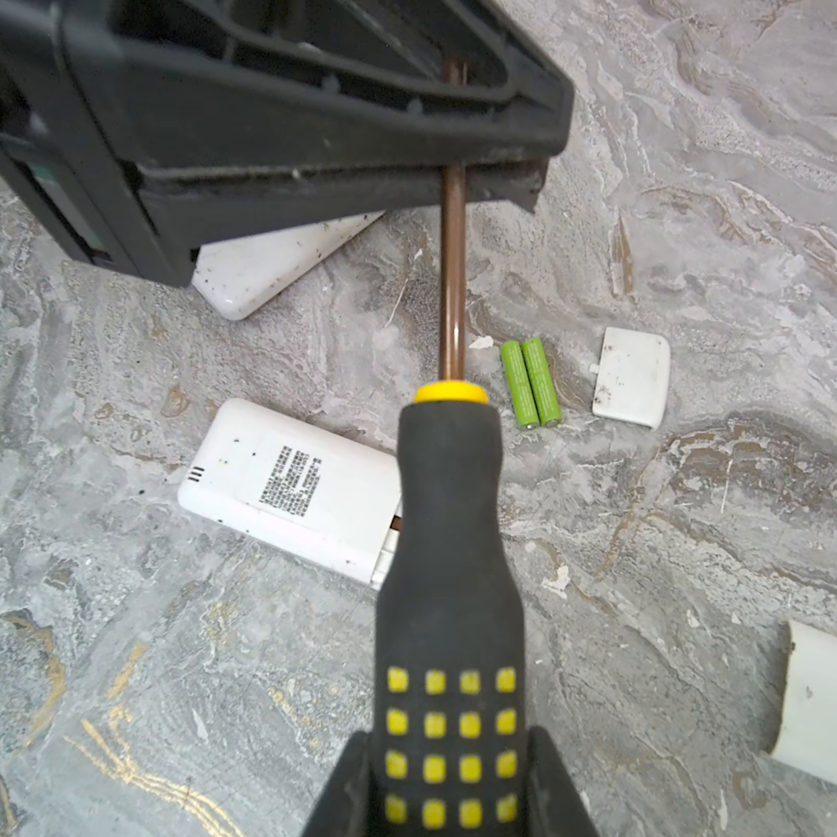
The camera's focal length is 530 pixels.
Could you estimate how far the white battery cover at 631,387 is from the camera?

26.3 cm

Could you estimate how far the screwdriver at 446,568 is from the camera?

7.9 cm

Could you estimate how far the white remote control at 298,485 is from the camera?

23.1 cm

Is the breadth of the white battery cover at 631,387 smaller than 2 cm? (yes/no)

no

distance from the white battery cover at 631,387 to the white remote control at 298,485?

16.6 cm

